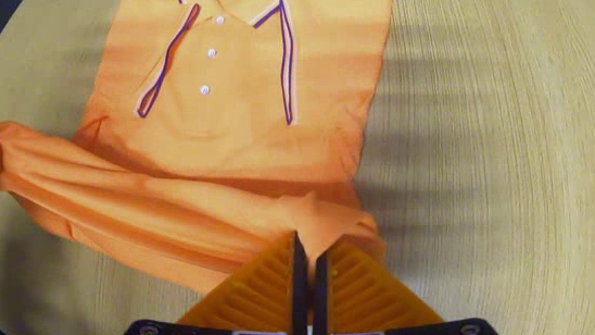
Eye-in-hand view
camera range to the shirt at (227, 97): 29.9 centimeters
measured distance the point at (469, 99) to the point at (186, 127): 24.9 centimeters
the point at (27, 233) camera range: 28.2 centimeters
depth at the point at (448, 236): 24.0 centimeters
